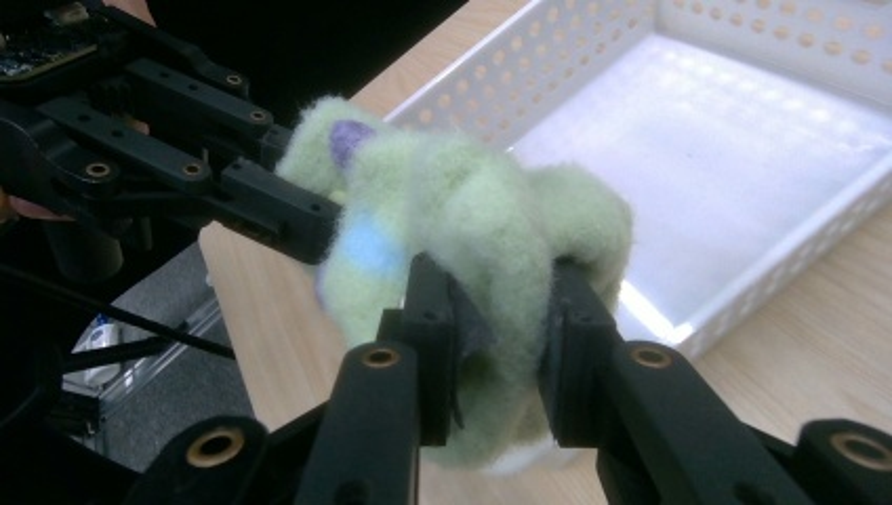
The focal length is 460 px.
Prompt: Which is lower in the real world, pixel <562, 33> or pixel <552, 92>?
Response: Pixel <552, 92>

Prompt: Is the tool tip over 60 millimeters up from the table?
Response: Yes

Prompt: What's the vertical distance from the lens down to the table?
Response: About 246 millimeters

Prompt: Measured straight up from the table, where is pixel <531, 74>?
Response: About 42 millimeters

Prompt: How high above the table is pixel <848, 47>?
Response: About 27 millimeters

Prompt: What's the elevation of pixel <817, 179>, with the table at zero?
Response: About 0 millimeters

